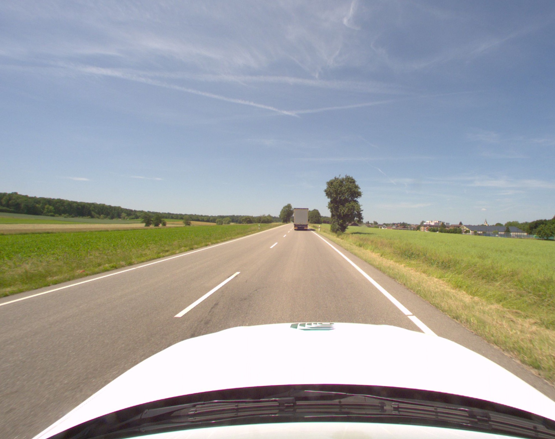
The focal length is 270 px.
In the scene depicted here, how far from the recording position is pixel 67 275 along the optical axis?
866 centimetres

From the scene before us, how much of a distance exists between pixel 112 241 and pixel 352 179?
113ft

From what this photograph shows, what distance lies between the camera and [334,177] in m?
43.6

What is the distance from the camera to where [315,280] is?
698cm

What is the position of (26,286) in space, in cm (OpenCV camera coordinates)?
(-604, 159, 733)

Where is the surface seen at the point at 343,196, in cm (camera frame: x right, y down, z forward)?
(1054, -359, 4104)

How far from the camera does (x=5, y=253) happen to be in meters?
23.0

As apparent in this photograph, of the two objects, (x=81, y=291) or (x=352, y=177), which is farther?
(x=352, y=177)

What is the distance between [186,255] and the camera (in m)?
13.7

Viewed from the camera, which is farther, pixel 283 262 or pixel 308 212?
pixel 308 212

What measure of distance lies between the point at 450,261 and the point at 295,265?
8.21m

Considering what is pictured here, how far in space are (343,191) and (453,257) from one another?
2935 cm

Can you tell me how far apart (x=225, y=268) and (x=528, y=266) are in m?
11.5

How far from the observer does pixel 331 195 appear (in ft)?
137

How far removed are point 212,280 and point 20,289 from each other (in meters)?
4.28

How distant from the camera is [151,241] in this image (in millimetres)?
35797

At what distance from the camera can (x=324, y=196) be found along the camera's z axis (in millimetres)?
45277

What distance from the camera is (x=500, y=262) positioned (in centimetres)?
1183

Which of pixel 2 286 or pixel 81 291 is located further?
pixel 2 286

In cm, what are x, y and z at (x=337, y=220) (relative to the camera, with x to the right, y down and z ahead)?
(978, 8, 4212)

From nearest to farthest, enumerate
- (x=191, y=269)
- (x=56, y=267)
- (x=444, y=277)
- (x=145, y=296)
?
(x=145, y=296)
(x=444, y=277)
(x=191, y=269)
(x=56, y=267)

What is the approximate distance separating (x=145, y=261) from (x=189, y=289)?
6126mm

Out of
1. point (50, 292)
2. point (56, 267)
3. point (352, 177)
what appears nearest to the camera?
point (50, 292)
